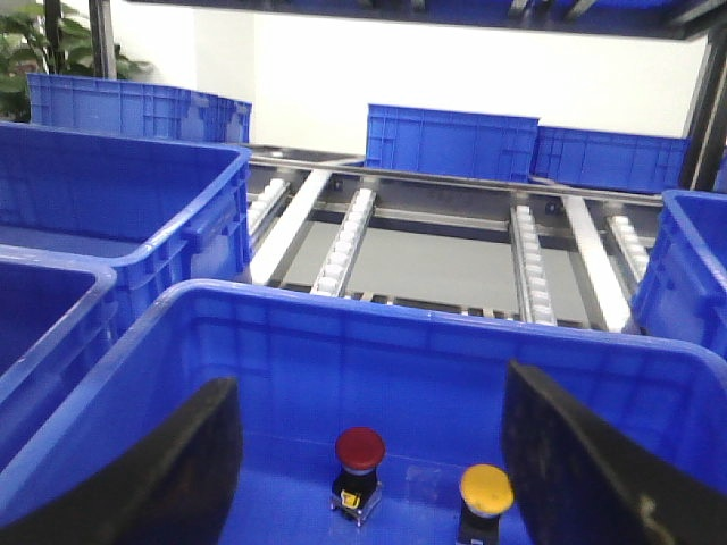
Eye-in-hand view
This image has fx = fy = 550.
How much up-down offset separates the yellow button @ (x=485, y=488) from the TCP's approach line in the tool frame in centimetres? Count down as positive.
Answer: 22.1
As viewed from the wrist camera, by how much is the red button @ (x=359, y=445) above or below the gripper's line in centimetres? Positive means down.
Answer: 21.3
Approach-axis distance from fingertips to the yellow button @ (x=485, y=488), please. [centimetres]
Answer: 21.7
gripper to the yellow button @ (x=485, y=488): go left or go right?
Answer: right
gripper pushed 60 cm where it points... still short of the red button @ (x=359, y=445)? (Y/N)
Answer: N.
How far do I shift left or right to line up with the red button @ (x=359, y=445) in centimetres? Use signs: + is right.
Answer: -0.3
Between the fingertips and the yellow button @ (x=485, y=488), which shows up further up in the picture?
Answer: The fingertips.
